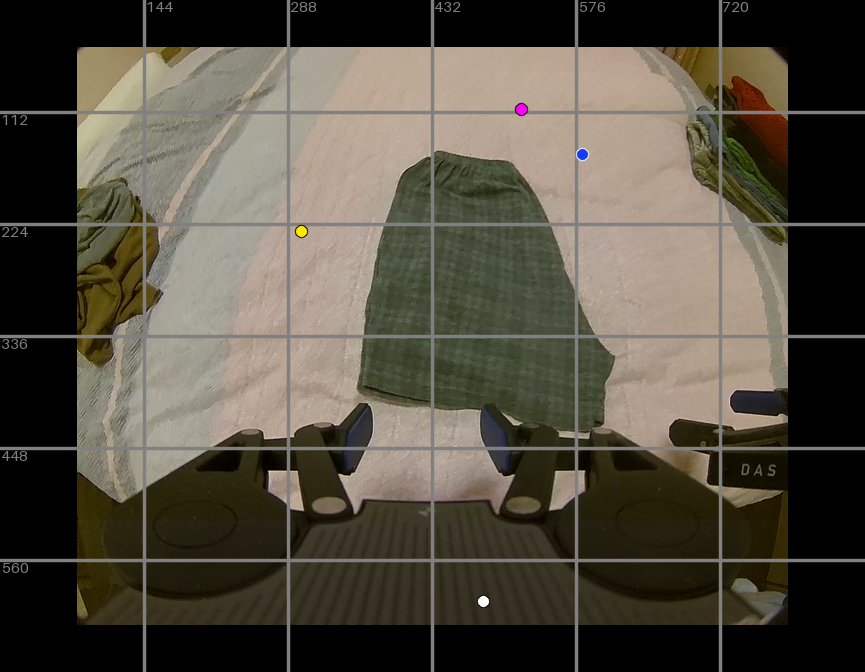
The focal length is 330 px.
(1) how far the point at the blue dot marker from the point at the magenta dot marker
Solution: 153 millimetres
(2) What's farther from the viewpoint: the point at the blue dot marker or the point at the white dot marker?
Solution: the point at the blue dot marker
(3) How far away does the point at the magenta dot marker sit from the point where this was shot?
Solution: 497 millimetres
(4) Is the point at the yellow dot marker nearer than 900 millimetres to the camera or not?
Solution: yes
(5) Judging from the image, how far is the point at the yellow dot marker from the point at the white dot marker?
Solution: 478 millimetres
